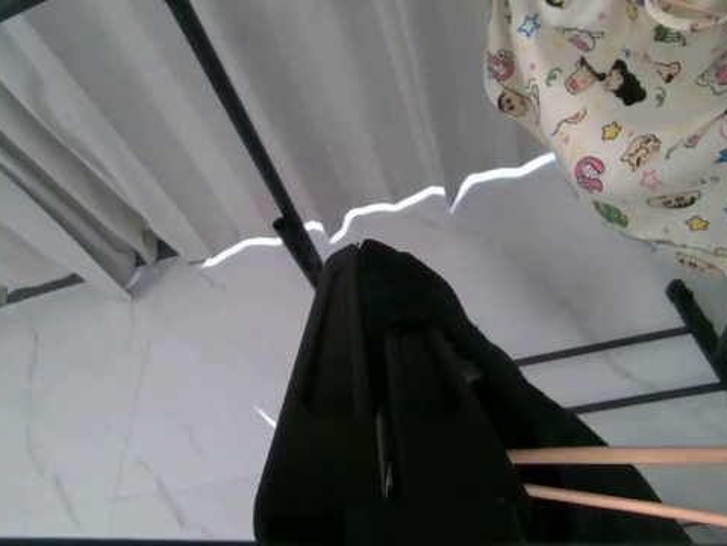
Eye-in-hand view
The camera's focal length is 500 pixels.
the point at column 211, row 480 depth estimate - 1285 millimetres.
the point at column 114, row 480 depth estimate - 1360 millimetres.
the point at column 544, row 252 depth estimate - 1419 millimetres.
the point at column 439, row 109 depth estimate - 1433 millimetres.
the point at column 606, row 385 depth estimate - 1171 millimetres.
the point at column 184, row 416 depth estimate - 1416 millimetres.
